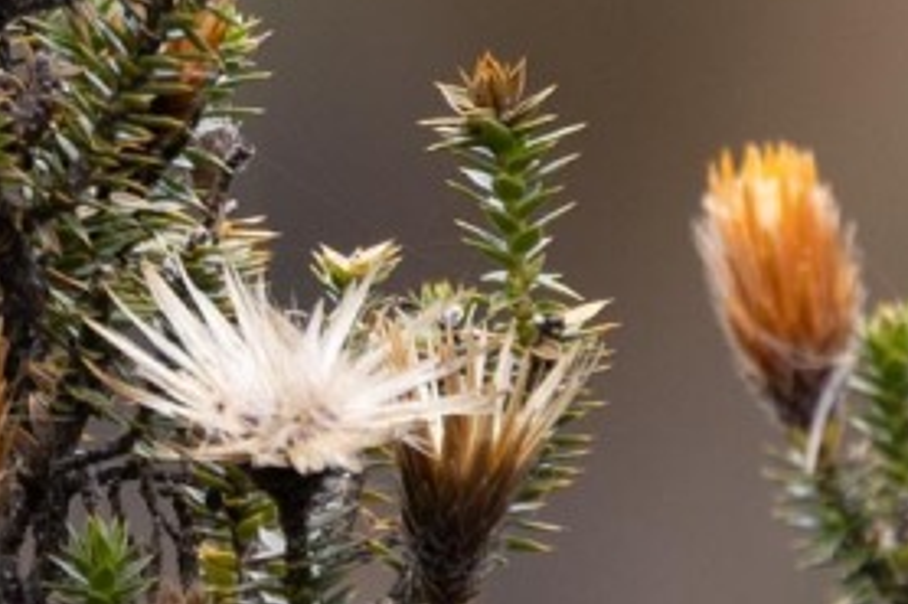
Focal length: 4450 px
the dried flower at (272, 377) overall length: 1.7 inches
